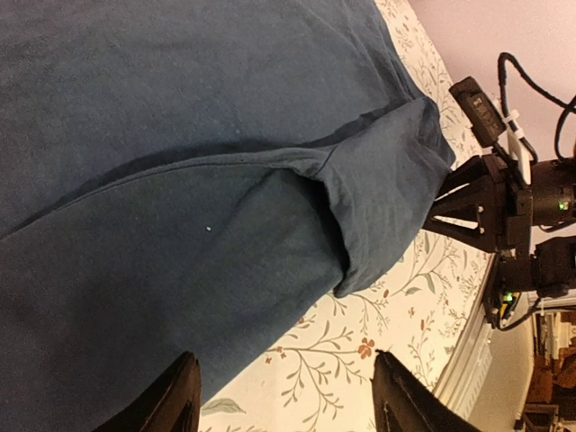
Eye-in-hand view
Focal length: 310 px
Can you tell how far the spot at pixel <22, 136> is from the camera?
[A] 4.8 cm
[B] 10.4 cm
[B] 10.4 cm
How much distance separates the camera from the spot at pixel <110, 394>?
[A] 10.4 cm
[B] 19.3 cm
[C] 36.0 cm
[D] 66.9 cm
[A] 10.4 cm
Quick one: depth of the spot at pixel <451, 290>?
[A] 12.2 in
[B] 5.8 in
[A] 12.2 in
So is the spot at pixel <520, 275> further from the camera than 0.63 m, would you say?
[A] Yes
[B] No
[B] No
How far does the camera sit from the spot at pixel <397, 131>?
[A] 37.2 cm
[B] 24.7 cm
[B] 24.7 cm
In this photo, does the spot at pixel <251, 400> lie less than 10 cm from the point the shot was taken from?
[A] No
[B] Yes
[A] No
